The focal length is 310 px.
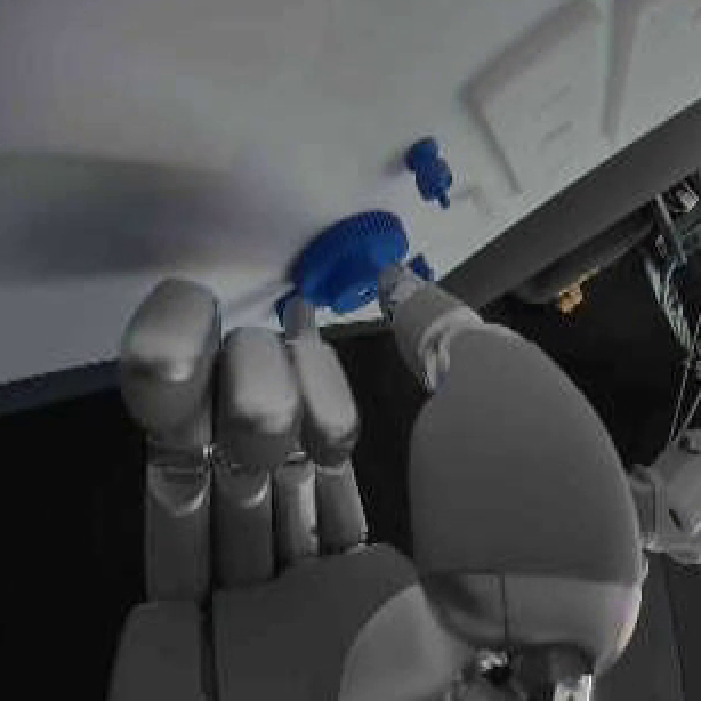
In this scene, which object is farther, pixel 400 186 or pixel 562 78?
pixel 400 186

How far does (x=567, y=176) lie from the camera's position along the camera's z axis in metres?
0.178

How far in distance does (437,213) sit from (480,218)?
51 millimetres

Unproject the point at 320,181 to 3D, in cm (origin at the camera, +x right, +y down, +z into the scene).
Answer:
(-1.1, -4.8, 10.4)

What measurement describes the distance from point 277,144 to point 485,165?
0.104m

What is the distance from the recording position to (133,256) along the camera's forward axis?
8.9 centimetres

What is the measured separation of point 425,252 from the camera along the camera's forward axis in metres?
0.208

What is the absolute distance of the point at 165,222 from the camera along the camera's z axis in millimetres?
85

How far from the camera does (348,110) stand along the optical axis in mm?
80

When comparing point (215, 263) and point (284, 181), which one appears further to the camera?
point (215, 263)

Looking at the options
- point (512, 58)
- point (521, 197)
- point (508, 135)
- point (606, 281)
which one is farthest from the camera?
point (606, 281)

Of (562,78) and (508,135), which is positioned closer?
(562,78)

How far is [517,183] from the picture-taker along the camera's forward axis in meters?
0.149

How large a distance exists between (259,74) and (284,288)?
4.31 inches

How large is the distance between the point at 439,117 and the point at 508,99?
0.083ft

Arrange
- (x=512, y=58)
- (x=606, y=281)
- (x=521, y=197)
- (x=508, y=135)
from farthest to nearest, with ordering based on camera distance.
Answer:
1. (x=606, y=281)
2. (x=521, y=197)
3. (x=508, y=135)
4. (x=512, y=58)

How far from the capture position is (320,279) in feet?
0.473

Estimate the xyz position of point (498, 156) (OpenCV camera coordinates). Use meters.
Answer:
(0.071, -0.077, 0.129)

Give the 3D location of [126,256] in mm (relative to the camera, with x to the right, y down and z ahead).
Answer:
(-76, -26, 87)

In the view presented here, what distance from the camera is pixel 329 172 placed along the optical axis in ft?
0.334

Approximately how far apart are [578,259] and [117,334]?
1.487m

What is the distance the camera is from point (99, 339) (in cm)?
11.6

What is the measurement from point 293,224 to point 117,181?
0.068 m
